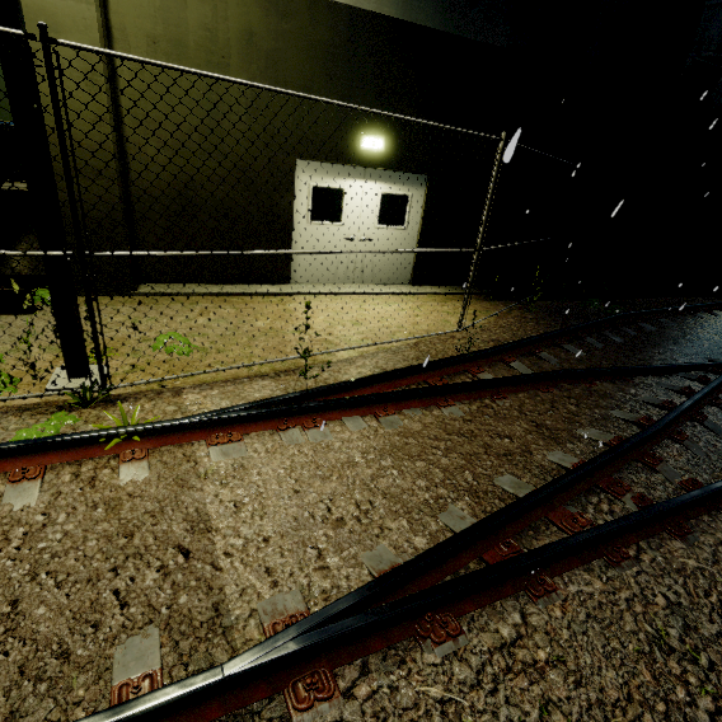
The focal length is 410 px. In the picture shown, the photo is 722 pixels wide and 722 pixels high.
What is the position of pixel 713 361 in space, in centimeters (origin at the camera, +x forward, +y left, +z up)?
(646, -549, -1)

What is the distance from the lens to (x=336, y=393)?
4.35 meters

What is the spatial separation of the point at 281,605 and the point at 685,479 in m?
3.76

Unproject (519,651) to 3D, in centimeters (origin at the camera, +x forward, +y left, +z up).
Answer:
(226, -87, -160)

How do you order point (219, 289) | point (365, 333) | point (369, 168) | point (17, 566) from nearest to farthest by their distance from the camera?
point (17, 566), point (365, 333), point (219, 289), point (369, 168)

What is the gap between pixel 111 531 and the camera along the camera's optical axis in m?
2.63

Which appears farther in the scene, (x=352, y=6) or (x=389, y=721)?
(x=352, y=6)

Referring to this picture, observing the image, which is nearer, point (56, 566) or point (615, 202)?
point (56, 566)

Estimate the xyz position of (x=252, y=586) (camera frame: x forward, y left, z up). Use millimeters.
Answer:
(2407, 649, -1341)

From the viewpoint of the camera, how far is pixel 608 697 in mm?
2159

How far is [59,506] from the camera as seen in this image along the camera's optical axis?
2760 millimetres

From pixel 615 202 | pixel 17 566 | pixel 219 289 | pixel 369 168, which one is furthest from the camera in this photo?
pixel 615 202

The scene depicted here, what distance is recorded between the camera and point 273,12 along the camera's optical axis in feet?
22.1

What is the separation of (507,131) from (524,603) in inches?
384

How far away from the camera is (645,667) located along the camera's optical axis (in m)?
2.32

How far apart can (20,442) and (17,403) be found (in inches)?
56.4

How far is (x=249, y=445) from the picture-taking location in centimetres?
358

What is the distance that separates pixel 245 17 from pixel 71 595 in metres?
8.23

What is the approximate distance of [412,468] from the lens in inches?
141

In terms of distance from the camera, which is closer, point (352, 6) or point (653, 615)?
point (653, 615)

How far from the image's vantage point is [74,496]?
9.33ft

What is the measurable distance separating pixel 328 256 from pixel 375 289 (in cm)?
130

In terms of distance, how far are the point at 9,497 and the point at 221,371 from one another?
8.49 feet
